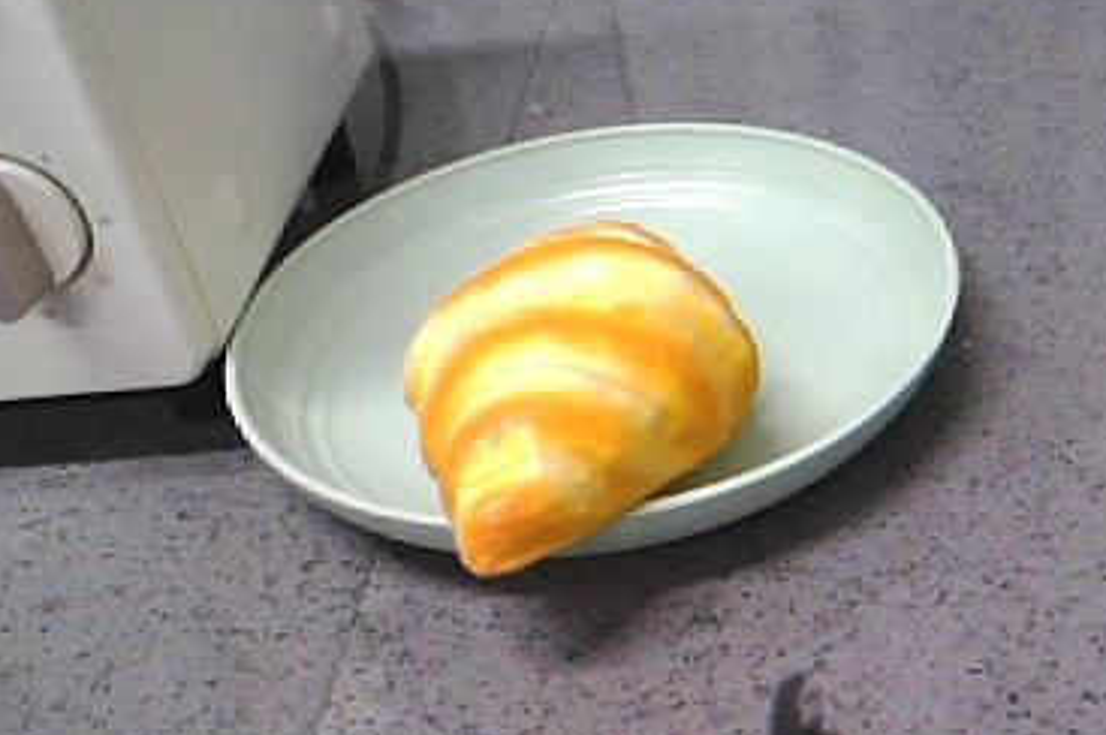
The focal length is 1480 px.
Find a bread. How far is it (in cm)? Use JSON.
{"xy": [583, 369], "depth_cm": 31.5}
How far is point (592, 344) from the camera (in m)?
0.320
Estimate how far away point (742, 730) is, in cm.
30.9
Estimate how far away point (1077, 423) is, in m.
0.376
